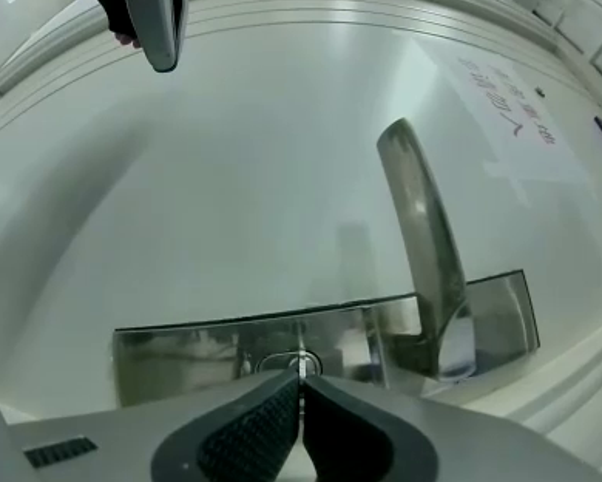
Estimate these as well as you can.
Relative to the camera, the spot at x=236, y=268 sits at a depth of 16.1 centimeters.
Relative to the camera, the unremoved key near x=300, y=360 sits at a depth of 13.5 centimeters.
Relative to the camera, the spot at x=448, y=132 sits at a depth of 21.8 centimeters.
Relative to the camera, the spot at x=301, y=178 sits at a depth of 18.9 centimeters.
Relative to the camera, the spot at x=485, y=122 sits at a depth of 23.0 centimeters.
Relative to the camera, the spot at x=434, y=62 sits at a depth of 27.6 centimeters.
